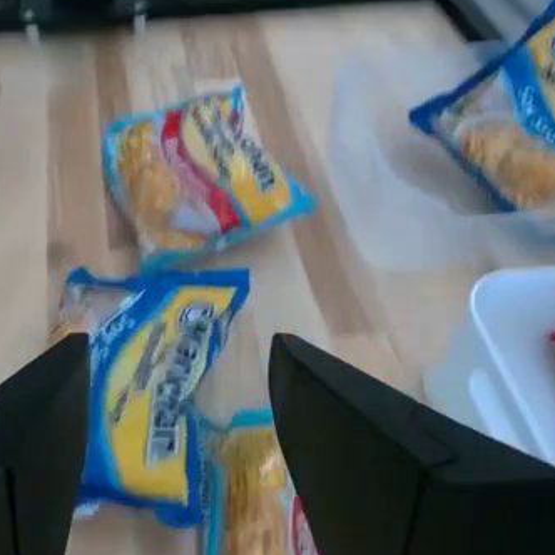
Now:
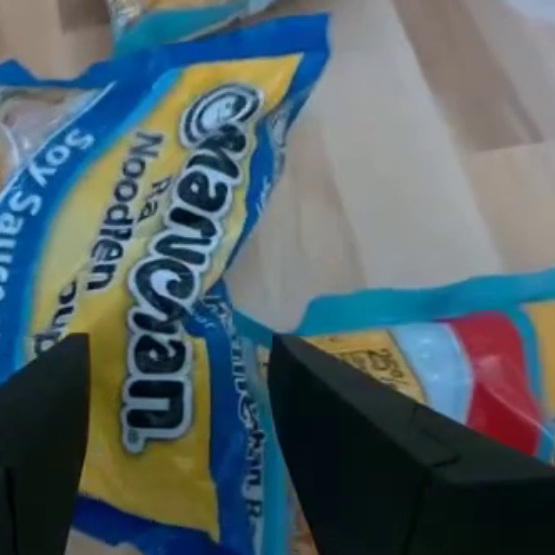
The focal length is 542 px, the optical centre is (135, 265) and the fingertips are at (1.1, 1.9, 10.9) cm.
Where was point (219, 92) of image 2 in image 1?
[196, 304]
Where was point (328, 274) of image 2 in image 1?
[250, 399]
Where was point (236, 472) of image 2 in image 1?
[196, 478]
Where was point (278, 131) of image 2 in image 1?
[224, 324]
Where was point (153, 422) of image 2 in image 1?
[162, 447]
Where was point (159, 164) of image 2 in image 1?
[166, 337]
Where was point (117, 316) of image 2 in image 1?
[147, 403]
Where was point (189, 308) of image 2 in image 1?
[180, 401]
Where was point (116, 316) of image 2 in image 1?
[146, 402]
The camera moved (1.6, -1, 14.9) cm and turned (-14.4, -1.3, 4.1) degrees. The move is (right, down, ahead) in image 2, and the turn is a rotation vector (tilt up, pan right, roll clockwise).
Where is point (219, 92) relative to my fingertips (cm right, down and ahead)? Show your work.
Match in image 1: (196, 304)
Lens distortion: small
Without the rotation = (196, 304) rotated by (14.4, 1.3, -4.1) degrees = (207, 162)
Shift in y = 162 - 92 = 70 px
Pixels from centre = 162 - 265 = -103 px
Depth = (focal length * move down - pixels from centre * move ahead) / shift = (542 * (-1) - (-103) * 14.9) / 70 = (-542 - (-1534.7)) / 70 = 992.7 / 70 = 14.2 cm
Right of the camera = (x - centre x) * depth / focal length = (219 - 135) * 14.2 / 542 = 2.2 cm
Down from the camera = (y - centre y) * depth / focal length = (92 - 265) * 14.2 / 542 = -4.5 cm
Offset = (right, down, depth) - fingertips = (2.2, -4.5, 14.2) - (1.1, 1.9, 10.9) = (1.1, -6.4, 3.3) cm
Between the fingers? no
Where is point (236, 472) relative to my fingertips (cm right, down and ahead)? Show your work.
Match in image 1: (196, 478)
Lens distortion: small
Without the rotation = (196, 478) rotated by (14.4, 1.3, -4.1) degrees = (214, 328)
Shift in y = 328 - 472 = -144 px
Pixels from centre = 328 - 265 = 63 px
Depth = (focal length * move down - pixels from centre * move ahead) / shift = (542 * (-1) - 63 * 14.9) / (-144) = (-542 - 938.7) / (-144) = -1480.7 / (-144) = 10.3 cm
Right of the camera = (x - centre x) * depth / focal length = (236 - 135) * 10.3 / 542 = 1.9 cm
Down from the camera = (y - centre y) * depth / focal length = (472 - 265) * 10.3 / 542 = 3.9 cm
Offset = (right, down, depth) - fingertips = (1.9, 3.9, 10.3) - (1.1, 1.9, 10.9) = (0.8, 2.0, -0.6) cm
Between the fingers? maybe
